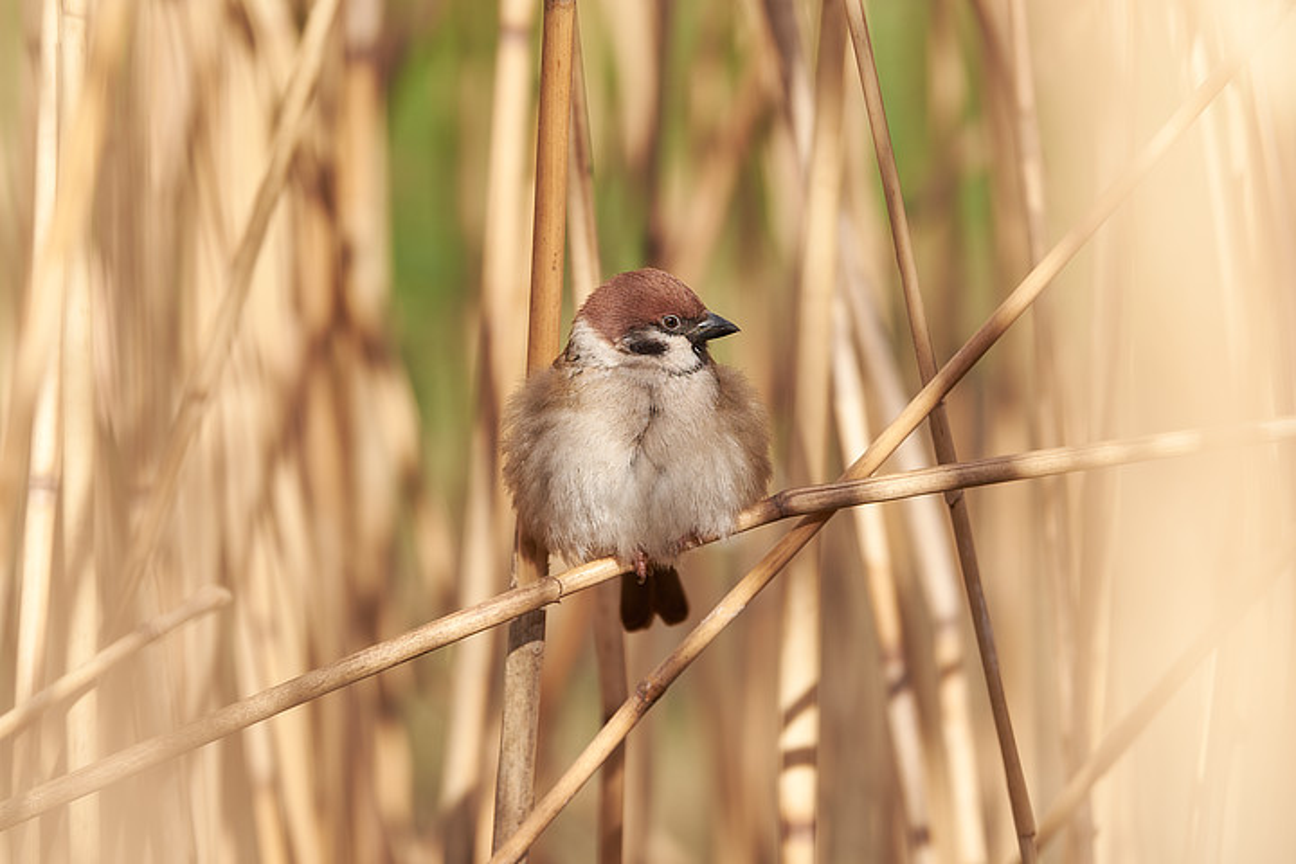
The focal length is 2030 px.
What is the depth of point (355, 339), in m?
0.528
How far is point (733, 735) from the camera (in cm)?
54.8
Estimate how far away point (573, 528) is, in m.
0.481
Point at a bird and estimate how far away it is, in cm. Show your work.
Pixel: (638, 441)
Opposite edges: (627, 629), (652, 269)
Apparent span = sqrt((652 - 627)**2 + (629 - 269)**2) = 361 px
Real span ~ 8.8 cm
Depth = focal length * real span / apparent span = 2030 * 8.8 / 361 = 49.5 cm
